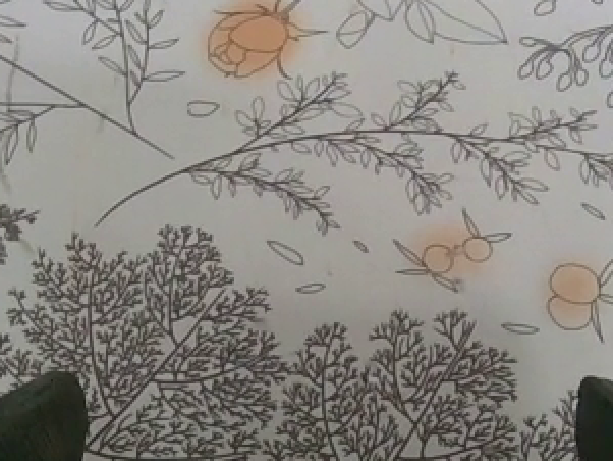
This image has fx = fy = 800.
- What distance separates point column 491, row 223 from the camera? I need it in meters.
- 0.178 metres.
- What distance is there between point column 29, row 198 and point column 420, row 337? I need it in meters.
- That's roughly 0.091 metres.
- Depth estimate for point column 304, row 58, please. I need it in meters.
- It's about 0.190 metres away.
